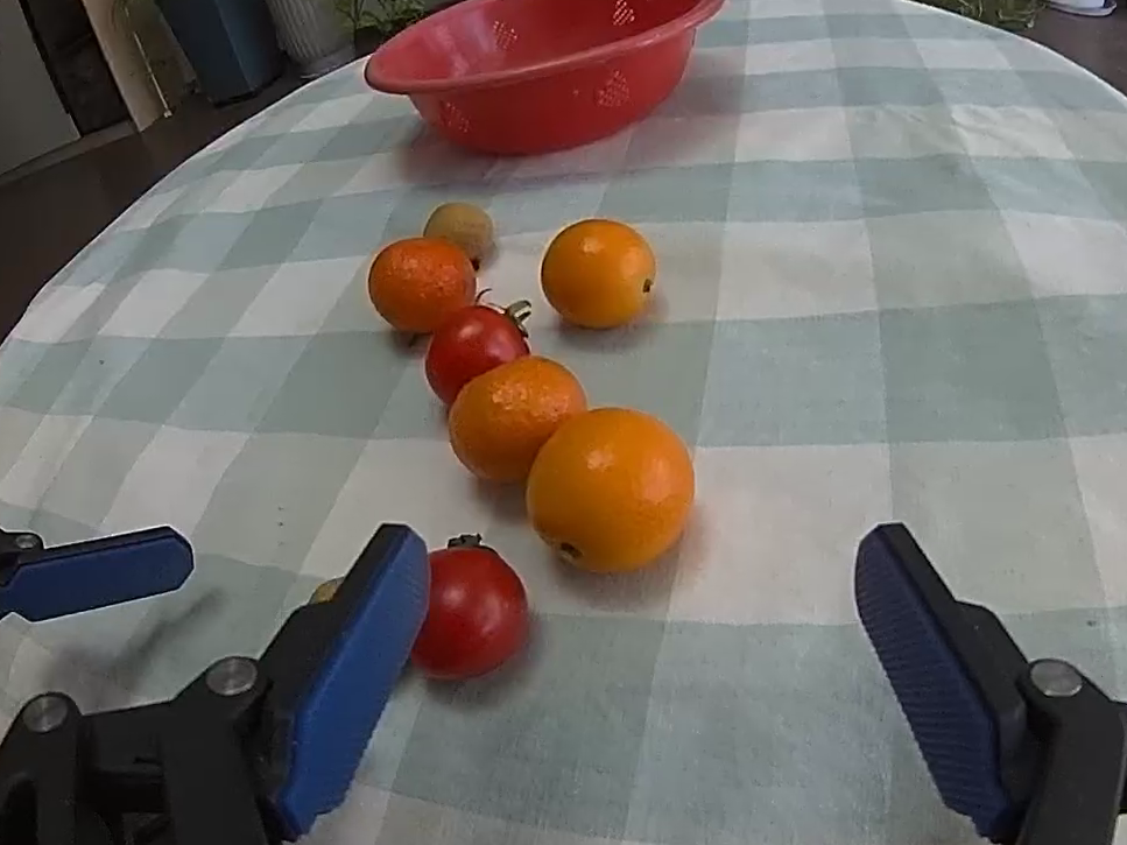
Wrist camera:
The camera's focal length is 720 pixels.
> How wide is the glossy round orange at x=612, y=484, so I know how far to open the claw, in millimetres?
37 millimetres
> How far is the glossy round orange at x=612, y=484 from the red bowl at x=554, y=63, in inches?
7.8 inches
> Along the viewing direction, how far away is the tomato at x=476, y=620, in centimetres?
14.3 centimetres
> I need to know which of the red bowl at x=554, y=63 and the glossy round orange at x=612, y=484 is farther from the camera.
the red bowl
